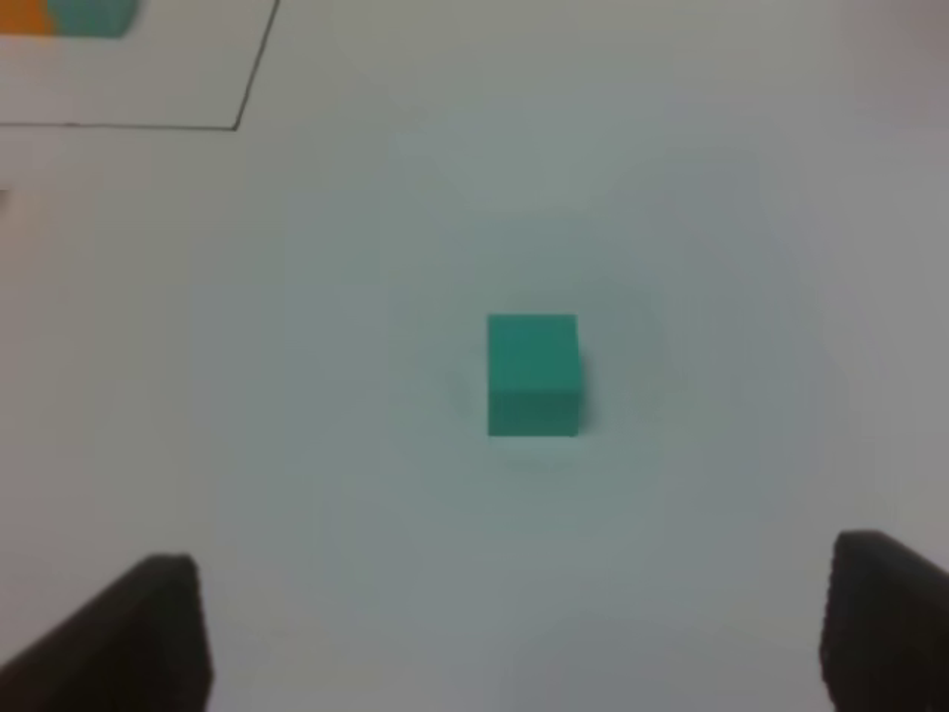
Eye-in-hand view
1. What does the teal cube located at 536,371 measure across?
Around 1.6in across.
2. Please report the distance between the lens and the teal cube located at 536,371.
The camera is 15.2in from the teal cube located at 536,371.
